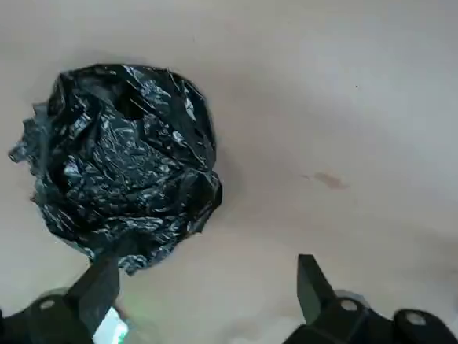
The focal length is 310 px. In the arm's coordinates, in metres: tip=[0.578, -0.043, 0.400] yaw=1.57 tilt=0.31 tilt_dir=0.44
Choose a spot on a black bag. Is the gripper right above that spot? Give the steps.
Black bag: pixel (119, 147)
Going straight down, the gripper lands at: (193, 105)
Gap right in the image: about -0.134 m
Gap up in the image: about -0.082 m
Image right, in the arm's axes = (cos(yaw), sin(yaw)) = (cos(1.57), sin(1.57)) = (0.001, 1.000)
Image up, in the arm's axes = (-sin(yaw), cos(yaw)) = (-1.000, 0.001)
Move = gap right * image right + gap up * image up = -0.134 * (0.001, 1.000) + (-0.082) * (-1.000, 0.001) = (0.082, -0.134) m
Target = tip + move = (0.578, -0.043) + (0.082, -0.134) = (0.660, -0.177) m
Length of the move = sqrt(0.082^2 + (-0.134)^2) = 0.157 m
Lined up (within 0.02 m)? 0.157 >= 0.02, so no
